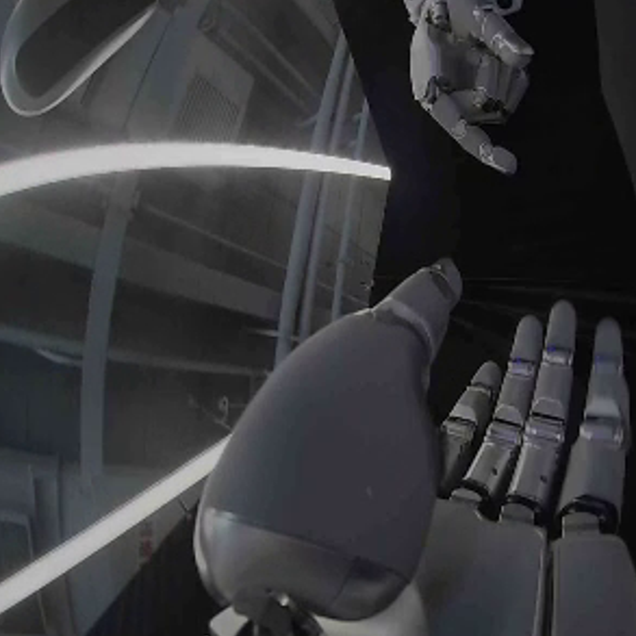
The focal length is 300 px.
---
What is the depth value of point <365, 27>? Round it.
The depth is 1.19 m.
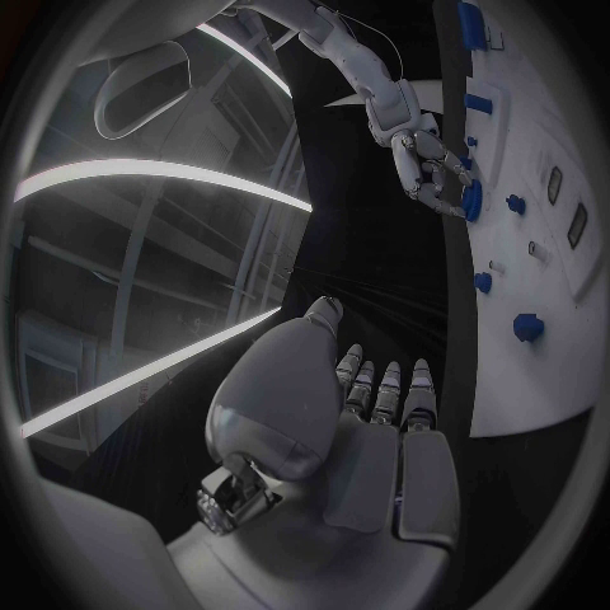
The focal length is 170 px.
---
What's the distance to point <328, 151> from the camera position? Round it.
Around 1.23 m.
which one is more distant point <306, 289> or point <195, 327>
It's point <195, 327>.
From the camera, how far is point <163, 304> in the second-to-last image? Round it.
About 2.10 m from the camera.
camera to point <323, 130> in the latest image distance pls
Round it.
Roughly 1.10 m from the viewpoint.
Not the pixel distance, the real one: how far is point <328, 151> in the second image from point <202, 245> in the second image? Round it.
It's about 1.71 m.
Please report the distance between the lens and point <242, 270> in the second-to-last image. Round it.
Close to 2.31 m.
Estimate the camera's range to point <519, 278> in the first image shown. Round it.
Roughly 0.95 m from the viewpoint.
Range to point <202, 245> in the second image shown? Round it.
Around 1.88 m.
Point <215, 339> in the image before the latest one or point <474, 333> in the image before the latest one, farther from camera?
Point <215, 339> in the image before the latest one is more distant.
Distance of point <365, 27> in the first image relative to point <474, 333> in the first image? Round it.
~1.31 m
